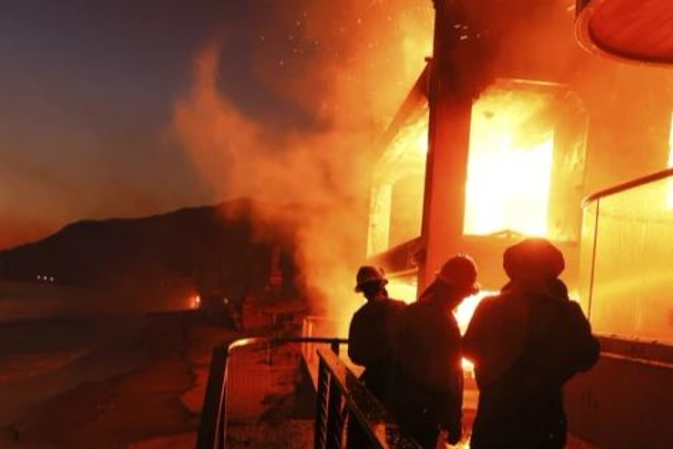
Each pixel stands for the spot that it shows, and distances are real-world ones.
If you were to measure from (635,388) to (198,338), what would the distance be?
3621cm

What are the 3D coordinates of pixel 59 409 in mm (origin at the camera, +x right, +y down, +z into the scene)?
(-7593, 5059, 16241)

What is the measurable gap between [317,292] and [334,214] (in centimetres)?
440

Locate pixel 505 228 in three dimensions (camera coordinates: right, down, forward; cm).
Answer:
(296, 14, 1218)

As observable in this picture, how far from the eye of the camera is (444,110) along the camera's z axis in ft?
35.4

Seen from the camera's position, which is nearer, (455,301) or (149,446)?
(455,301)

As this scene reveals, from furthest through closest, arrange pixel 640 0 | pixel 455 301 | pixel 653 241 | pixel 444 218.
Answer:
pixel 444 218 > pixel 640 0 > pixel 653 241 > pixel 455 301

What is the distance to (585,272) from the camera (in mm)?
6449

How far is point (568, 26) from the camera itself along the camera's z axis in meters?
11.1

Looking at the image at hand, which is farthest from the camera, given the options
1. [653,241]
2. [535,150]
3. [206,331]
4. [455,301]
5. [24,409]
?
[206,331]

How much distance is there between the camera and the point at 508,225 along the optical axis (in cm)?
1269

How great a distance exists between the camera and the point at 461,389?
4494 mm

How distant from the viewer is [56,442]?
12.4 metres

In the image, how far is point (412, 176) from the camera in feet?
65.8

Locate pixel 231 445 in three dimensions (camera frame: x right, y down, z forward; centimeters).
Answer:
(-110, 232, 642)

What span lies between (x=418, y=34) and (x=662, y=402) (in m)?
13.2

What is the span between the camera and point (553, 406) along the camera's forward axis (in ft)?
11.6

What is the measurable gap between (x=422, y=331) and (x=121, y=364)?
26.2 metres

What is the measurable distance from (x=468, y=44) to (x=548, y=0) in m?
1.44

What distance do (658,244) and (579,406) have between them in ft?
4.55

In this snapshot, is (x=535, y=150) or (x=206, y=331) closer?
(x=535, y=150)

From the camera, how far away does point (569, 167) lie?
11113 millimetres

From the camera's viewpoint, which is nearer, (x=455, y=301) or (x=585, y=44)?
(x=455, y=301)
